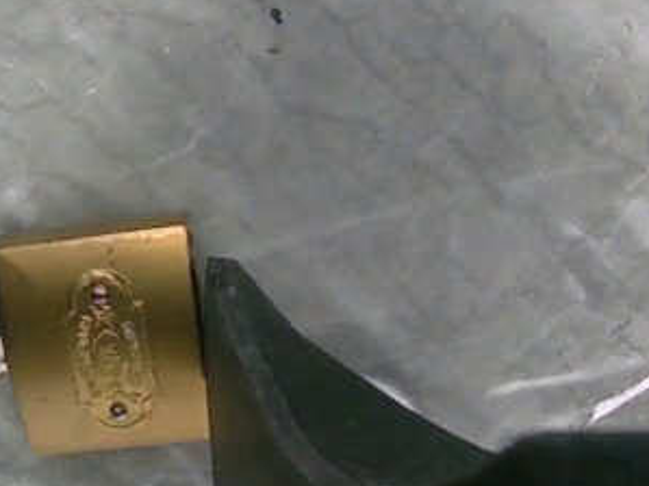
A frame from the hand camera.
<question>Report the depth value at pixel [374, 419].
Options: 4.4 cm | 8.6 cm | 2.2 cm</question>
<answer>8.6 cm</answer>
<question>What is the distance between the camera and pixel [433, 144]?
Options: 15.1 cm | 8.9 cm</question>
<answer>15.1 cm</answer>
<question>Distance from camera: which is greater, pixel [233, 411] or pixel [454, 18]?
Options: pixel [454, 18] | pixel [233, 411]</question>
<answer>pixel [454, 18]</answer>
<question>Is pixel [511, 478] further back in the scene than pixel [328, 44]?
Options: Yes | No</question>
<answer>No</answer>
